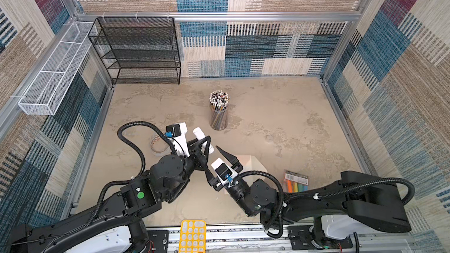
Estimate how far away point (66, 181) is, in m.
0.881
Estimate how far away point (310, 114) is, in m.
1.076
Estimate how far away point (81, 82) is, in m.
1.005
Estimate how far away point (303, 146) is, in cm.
96.9
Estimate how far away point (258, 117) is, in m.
1.064
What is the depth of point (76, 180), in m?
0.943
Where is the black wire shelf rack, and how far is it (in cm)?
(131, 50), 111.7 cm
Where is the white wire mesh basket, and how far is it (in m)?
(44, 95), 0.713 m
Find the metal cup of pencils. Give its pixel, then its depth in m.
(218, 99), 0.893 m
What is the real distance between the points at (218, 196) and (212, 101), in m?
0.360
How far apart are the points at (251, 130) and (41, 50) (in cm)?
86.2
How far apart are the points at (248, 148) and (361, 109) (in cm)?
52.7
